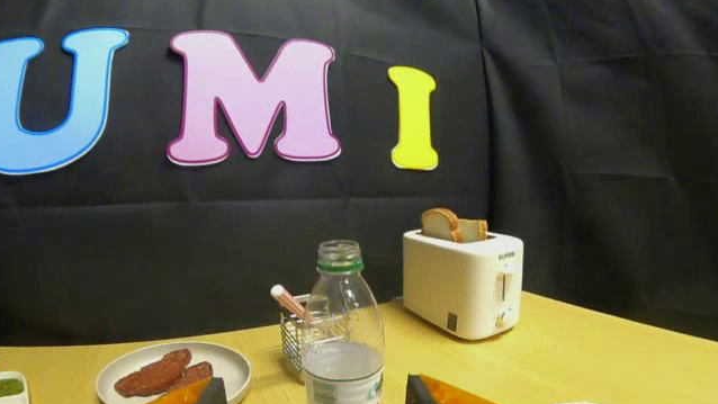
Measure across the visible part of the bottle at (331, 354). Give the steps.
Actual span ≈ 5.6 cm
Edges: (302, 354), (383, 354)
Span in pixels = 383 - 302 = 81 px
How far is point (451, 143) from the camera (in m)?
0.904
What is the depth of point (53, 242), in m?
0.488
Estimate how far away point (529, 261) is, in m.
1.003
